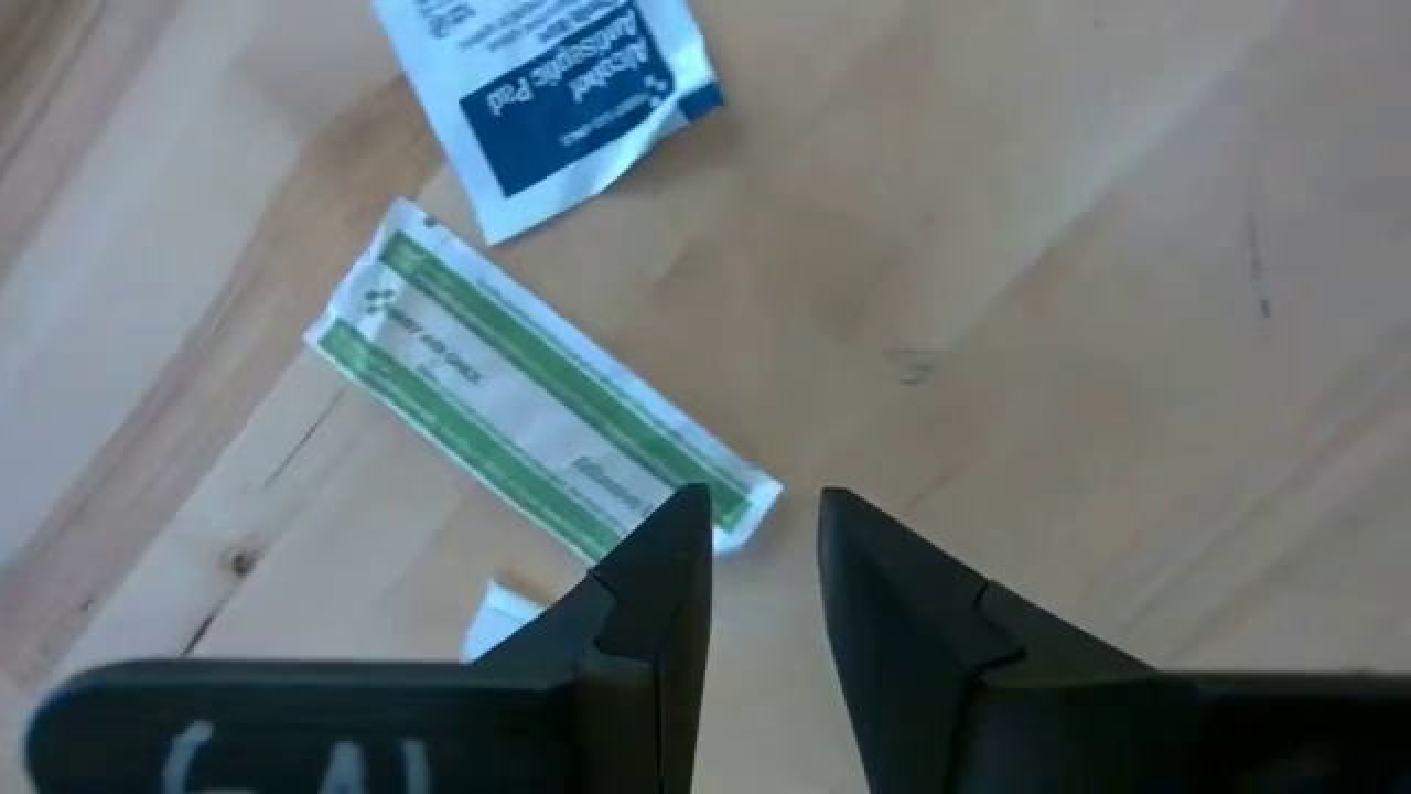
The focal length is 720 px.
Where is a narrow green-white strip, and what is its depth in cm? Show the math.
Location: (530, 409)
Edge pixels: (485, 483), (592, 344)
Apparent span = √((592 - 485)² + (483 - 344)²) = 175 px
Physical span ≈ 3.5 cm
Depth = focal length · physical span / apparent span = 720 · 3.5 / 175 = 14.4 cm
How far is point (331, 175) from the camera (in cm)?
13.4
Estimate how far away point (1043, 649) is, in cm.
6.1
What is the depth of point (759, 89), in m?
0.12
